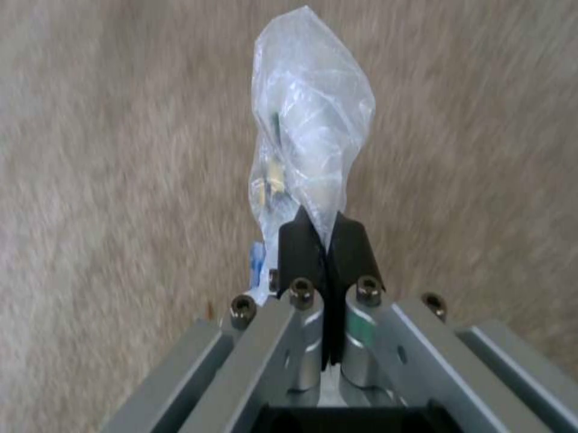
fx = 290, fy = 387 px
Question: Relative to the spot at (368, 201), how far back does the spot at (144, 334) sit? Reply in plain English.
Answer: Something like 0.041 meters.

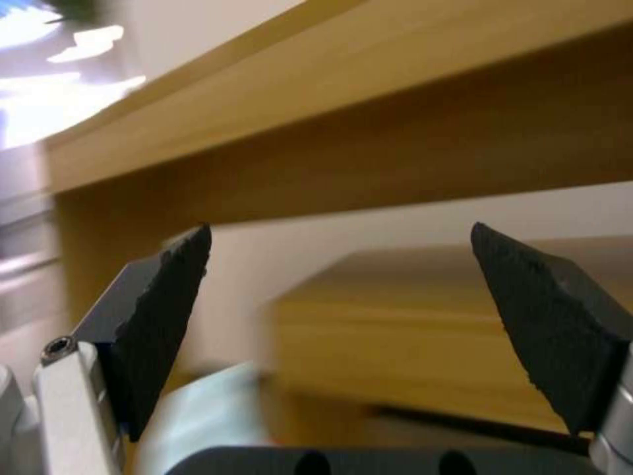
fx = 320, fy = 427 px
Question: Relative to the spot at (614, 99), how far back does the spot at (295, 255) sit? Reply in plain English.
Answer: Something like 0.771 meters.

